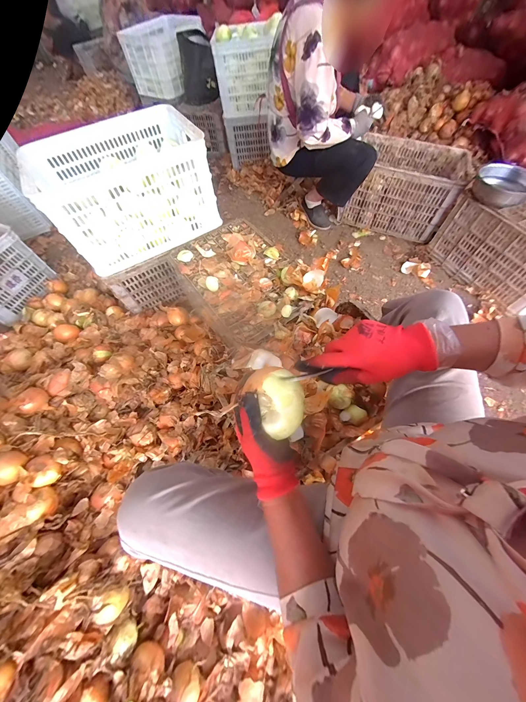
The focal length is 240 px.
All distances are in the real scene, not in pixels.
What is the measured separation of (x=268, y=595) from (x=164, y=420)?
57.2cm

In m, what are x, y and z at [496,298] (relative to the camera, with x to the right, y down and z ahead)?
(0.897, -0.203, 0.921)

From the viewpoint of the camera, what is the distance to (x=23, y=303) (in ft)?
3.313

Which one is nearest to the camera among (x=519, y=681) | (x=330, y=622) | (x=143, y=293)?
(x=519, y=681)

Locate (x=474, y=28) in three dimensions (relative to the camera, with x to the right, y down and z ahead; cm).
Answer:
(119.0, -181.6, 135.4)

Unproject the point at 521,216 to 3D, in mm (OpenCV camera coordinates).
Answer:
(853, -444, 794)

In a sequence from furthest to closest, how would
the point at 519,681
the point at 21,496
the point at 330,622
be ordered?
the point at 21,496 > the point at 330,622 > the point at 519,681

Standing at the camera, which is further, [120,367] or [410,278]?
[410,278]

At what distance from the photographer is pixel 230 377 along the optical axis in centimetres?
65.2

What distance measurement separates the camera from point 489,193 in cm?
80.3

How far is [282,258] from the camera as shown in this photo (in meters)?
0.815

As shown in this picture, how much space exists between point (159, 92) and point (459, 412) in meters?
2.202

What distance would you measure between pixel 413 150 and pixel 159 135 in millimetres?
1107

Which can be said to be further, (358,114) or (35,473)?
(358,114)

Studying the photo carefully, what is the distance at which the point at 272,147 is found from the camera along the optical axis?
106.2cm

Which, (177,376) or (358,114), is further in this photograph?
(358,114)

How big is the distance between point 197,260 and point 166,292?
273 mm

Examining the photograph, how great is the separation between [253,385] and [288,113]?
1132 mm

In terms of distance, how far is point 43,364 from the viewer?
2.665ft

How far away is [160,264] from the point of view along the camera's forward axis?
2.918ft

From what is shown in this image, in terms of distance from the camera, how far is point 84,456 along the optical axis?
674 mm

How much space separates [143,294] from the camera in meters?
0.957

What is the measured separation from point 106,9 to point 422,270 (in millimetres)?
2307
